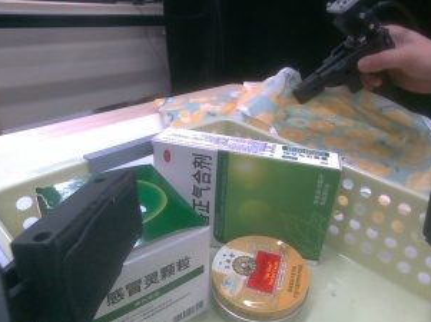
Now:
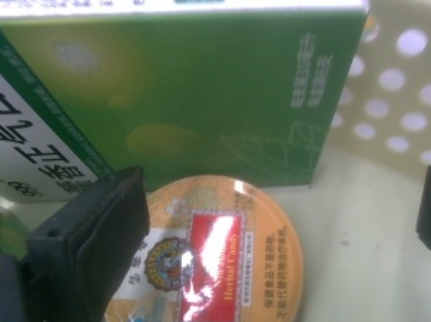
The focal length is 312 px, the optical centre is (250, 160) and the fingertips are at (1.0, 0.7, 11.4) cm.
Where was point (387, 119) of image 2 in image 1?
[360, 231]
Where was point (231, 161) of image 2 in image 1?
[281, 230]
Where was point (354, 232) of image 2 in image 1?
[340, 291]
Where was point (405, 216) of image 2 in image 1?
[371, 291]
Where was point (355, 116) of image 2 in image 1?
[345, 229]
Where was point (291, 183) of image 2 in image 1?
[308, 257]
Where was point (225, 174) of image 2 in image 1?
[276, 240]
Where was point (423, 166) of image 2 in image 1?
[381, 263]
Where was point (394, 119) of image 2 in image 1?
[363, 231]
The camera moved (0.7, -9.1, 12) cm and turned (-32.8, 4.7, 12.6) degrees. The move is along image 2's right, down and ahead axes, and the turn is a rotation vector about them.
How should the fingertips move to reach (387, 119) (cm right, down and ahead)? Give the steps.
Same point in image 1: (360, 231)
Lens distortion: small
With the camera's turn undone = (360, 231) rotated by (32.8, -4.7, -12.6) degrees = (330, 24)
Shift in y = 24 - 119 = -95 px
Pixels from centre = 24 - 160 = -136 px
Depth = (focal length × move down - pixels from centre × move ahead) / shift = (312 × (-9.1) - (-136) × 12) / (-95) = (-2839.2 - (-1632)) / (-95) = -1207.2 / (-95) = 12.7 cm
Right of the camera = (x - centre x) × depth / focal length = (387 - 250) × 12.7 / 312 = 5.6 cm
Down from the camera = (y - centre y) × depth / focal length = (119 - 160) × 12.7 / 312 = -1.7 cm
Offset = (right, down, depth) - fingertips = (5.6, -1.7, 12.7) - (1.0, 0.7, 11.4) = (4.6, -2.4, 1.3) cm
Would the fingertips close on that exact spot? no
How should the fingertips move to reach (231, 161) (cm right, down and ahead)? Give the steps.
Same point in image 1: (281, 230)
Lens distortion: small
With the camera's turn undone = (281, 230) rotated by (32.8, -4.7, -12.6) degrees = (250, 41)
Shift in y = 41 - 161 = -120 px
Pixels from centre = 41 - 160 = -119 px
Depth = (focal length × move down - pixels from centre × move ahead) / shift = (312 × (-9.1) - (-119) × 12) / (-120) = (-2839.2 - (-1428)) / (-120) = -1411.2 / (-120) = 11.8 cm
Right of the camera = (x - centre x) × depth / focal length = (231 - 250) × 11.8 / 312 = -0.7 cm
Down from the camera = (y - centre y) × depth / focal length = (161 - 160) × 11.8 / 312 = 0.0 cm
Offset = (right, down, depth) - fingertips = (-0.7, 0.0, 11.8) - (1.0, 0.7, 11.4) = (-1.7, -0.7, 0.4) cm
Would the fingertips close on that exact spot? maybe
